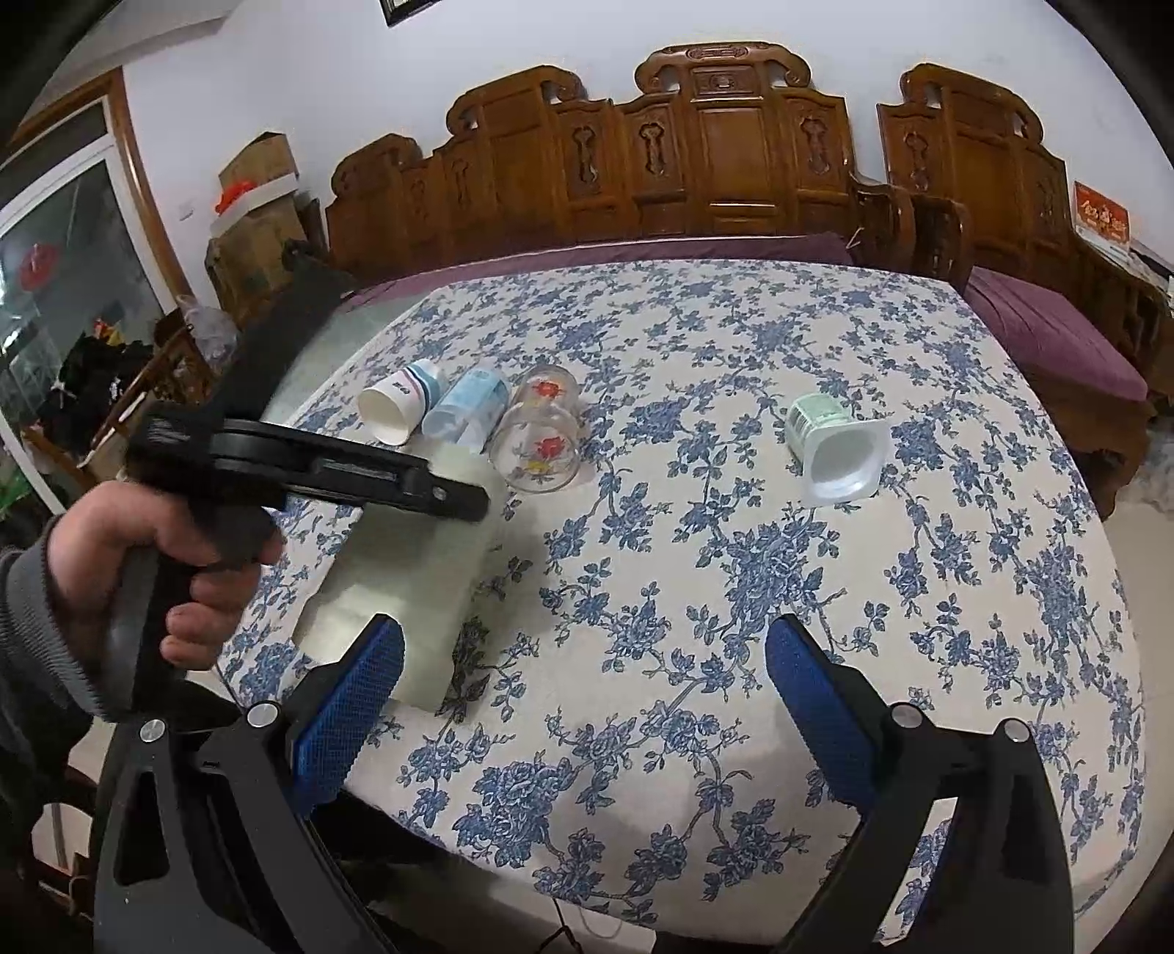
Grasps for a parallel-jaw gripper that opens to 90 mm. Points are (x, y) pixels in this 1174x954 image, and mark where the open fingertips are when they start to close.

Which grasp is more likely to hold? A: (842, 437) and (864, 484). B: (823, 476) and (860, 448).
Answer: A

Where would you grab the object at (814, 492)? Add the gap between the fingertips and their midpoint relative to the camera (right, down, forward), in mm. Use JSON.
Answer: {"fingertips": [[788, 459], [895, 454]], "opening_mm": 82, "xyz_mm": [173, -26, 264]}

